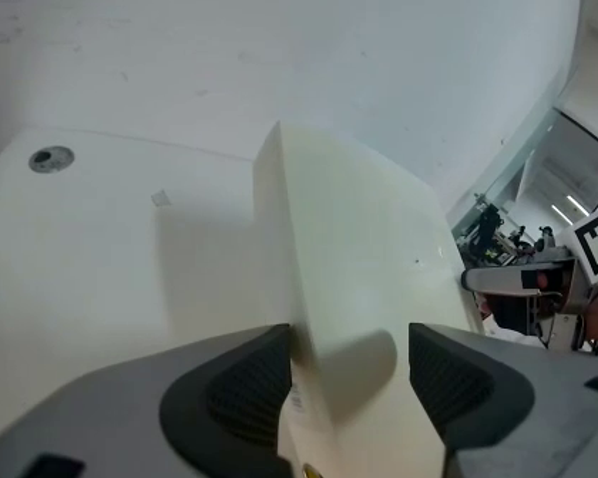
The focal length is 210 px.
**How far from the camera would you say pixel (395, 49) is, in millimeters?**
approximately 350 mm

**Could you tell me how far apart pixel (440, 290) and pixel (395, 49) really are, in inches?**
approximately 21.1 in

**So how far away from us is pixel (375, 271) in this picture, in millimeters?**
approximately 115 mm

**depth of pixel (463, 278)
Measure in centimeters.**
approximately 16.3 cm

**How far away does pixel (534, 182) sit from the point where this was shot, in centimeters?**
approximately 359.0 cm

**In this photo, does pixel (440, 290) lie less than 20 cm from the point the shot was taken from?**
yep

